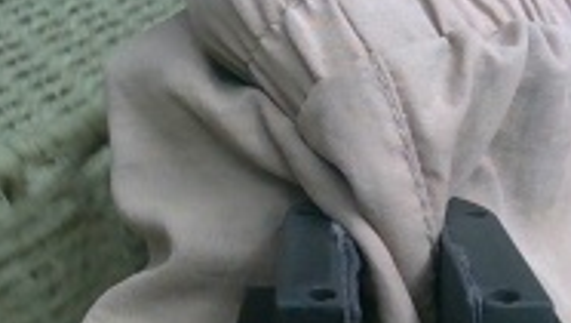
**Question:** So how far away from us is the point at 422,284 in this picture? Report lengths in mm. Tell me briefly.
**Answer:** Its depth is about 83 millimeters.

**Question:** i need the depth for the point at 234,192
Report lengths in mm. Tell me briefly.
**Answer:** Looks like 100 millimeters.

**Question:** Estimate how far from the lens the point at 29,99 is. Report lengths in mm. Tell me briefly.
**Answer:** Around 317 millimeters.

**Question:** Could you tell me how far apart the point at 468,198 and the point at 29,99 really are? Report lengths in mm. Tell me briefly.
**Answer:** I'd say 266 millimeters.

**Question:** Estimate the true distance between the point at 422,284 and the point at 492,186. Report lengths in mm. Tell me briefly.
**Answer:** Roughly 23 millimeters.

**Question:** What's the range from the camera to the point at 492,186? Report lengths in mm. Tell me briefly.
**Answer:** It's about 97 millimeters away.

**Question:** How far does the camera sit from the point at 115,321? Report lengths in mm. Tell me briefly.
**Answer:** The camera is 104 millimeters from the point at 115,321.

